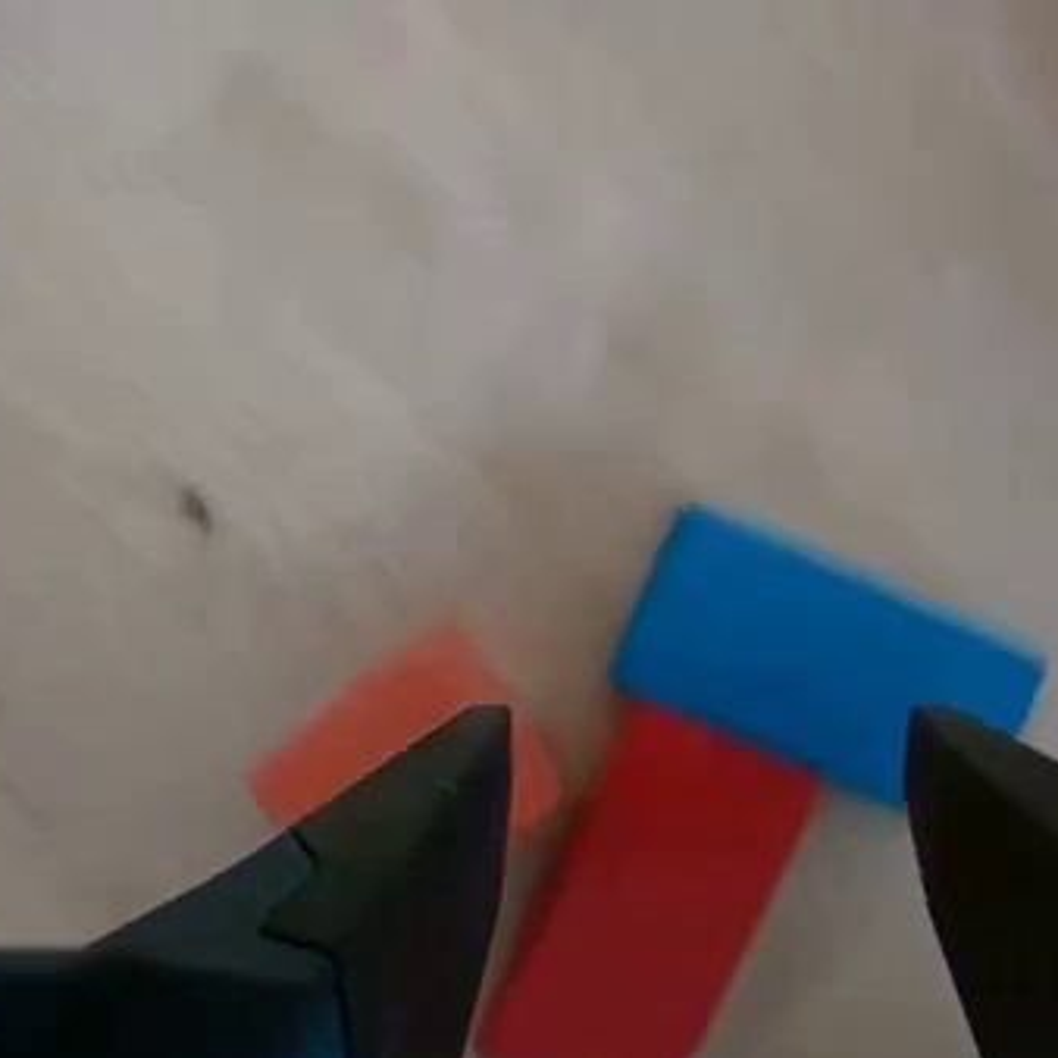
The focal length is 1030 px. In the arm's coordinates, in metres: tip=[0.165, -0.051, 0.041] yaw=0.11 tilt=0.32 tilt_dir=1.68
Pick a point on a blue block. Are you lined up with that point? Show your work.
Blue block: at (824, 655)
Where the gripper would land: (684, 685)
Error right in the picture ~ 0.021 m
Error up in the picture ~ 0.005 m
Picture right, in the arm's axes = (cos(yaw), sin(yaw)) = (cos(0.11), sin(0.11)) = (0.994, 0.110)
Picture up, in the arm's axes = (-sin(yaw), cos(yaw)) = (-0.110, 0.994)
Move = error right * picture right + error up * picture up = 0.021 * (0.994, 0.110) + 0.005 * (-0.110, 0.994) = (0.020, 0.007) m
Goal = tip + move = (0.165, -0.051) + (0.020, 0.007) = (0.185, -0.044) m
Distance to move = sqrt(0.020**2 + 0.007**2) = 0.021 m
Lined up (within 0.02 m)? 0.021 >= 0.02, so no
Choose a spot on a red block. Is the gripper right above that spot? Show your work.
Red block: at (655, 893)
Where the gripper would land: (684, 685)
Error right in the picture ~ -0.003 m
Error up in the picture ~ -0.031 m
Picture right, in the arm's axes = (cos(yaw), sin(yaw)) = (cos(0.11), sin(0.11)) = (0.994, 0.110)
Picture up, in the arm's axes = (-sin(yaw), cos(yaw)) = (-0.110, 0.994)
Move = error right * picture right + error up * picture up = -0.003 * (0.994, 0.110) + (-0.031) * (-0.110, 0.994) = (0.000, -0.031) m
Goal = tip + move = (0.165, -0.051) + (0.000, -0.031) = (0.165, -0.082) m
Distance to move = sqrt(0.000**2 + (-0.031)**2) = 0.031 m
Lined up (within 0.02 m)? 0.031 >= 0.02, so no
